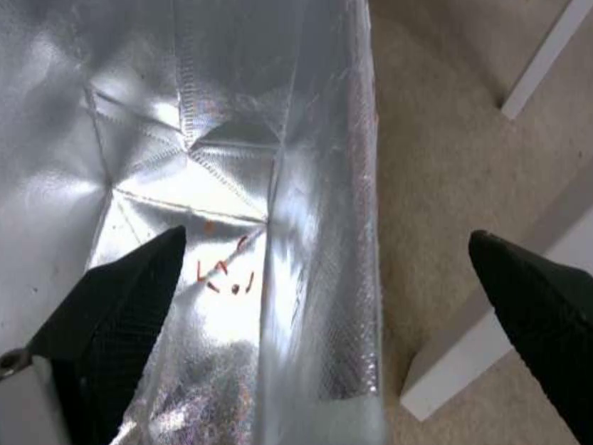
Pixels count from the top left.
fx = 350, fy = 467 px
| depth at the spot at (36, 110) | 0.280 metres |
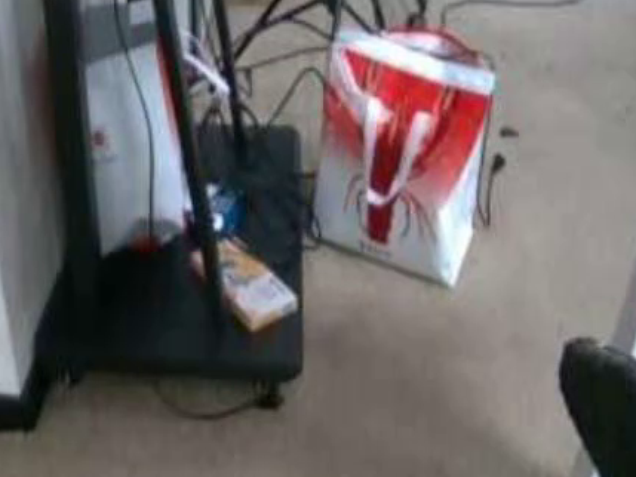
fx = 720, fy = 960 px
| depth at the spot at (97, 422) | 1.044 metres |
